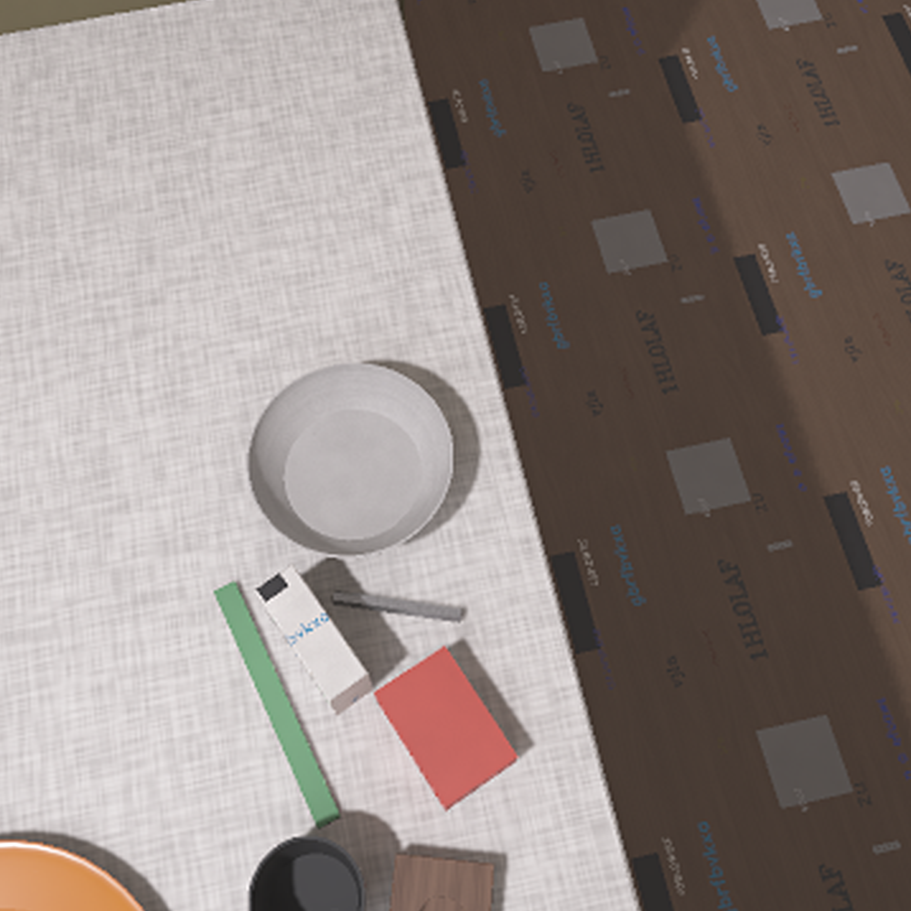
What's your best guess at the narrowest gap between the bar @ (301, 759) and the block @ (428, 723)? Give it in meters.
0.040
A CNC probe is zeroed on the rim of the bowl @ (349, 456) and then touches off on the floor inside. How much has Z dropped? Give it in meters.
0.025
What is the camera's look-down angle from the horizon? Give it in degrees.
69
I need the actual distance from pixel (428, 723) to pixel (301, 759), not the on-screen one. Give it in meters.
0.068
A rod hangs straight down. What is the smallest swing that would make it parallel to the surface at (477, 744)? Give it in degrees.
90
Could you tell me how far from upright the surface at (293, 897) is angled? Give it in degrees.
90
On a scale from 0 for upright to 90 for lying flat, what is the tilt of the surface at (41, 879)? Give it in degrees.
67
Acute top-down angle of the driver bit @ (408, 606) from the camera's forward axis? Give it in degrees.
83
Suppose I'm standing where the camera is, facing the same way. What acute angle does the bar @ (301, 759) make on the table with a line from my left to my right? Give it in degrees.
62
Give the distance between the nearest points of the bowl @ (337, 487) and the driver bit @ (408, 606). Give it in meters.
0.022
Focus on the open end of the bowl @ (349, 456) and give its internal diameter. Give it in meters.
0.108
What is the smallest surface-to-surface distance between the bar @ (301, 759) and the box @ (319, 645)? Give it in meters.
0.008
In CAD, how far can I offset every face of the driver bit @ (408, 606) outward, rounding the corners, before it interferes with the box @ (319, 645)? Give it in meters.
0.007
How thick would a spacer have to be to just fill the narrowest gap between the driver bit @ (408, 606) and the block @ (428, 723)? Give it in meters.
0.017
